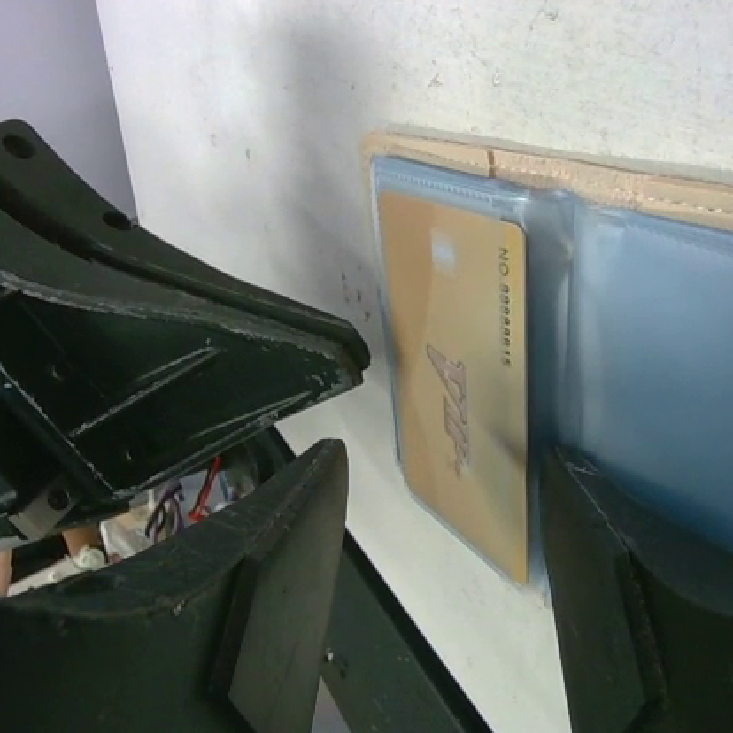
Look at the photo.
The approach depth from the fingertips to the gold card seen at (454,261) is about 0.030 metres.
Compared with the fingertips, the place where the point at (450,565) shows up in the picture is lower.
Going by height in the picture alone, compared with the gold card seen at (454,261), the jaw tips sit lower.
